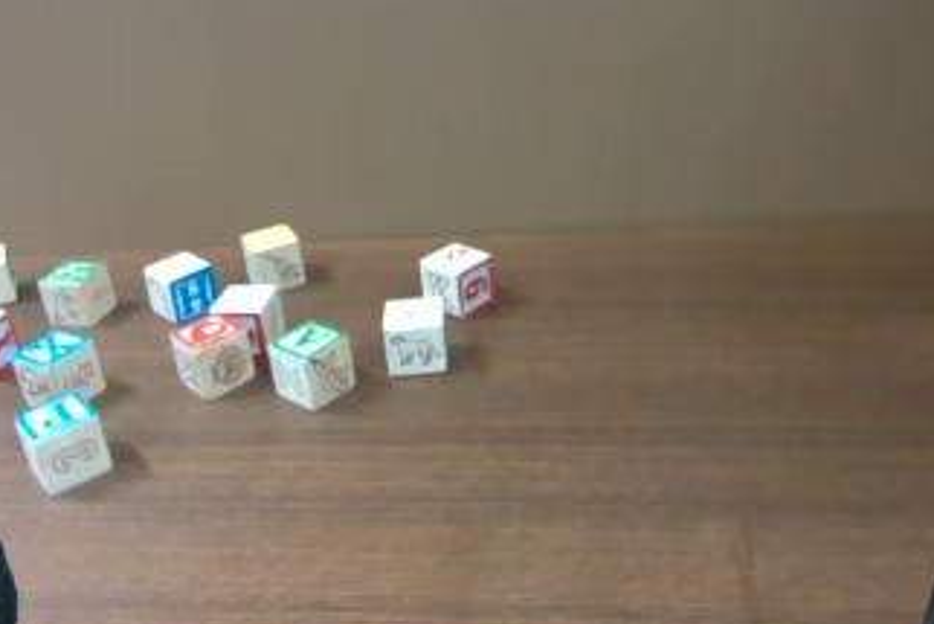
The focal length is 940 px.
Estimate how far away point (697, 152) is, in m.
0.60
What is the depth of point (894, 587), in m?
0.33
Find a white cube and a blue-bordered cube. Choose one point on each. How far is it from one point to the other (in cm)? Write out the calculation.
White cube: pixel (62, 433), depth ≈ 41.0 cm
Blue-bordered cube: pixel (56, 361), depth ≈ 46.4 cm
Difference across the image ≈ 3.7 cm
Depth difference = 46.4 − 41.0 = 5.4 cm
Straight-line distance = √(difference across the image² + depth difference²) = √(3.7² + 5.4²) = 6.5 cm
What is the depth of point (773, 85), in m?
0.58
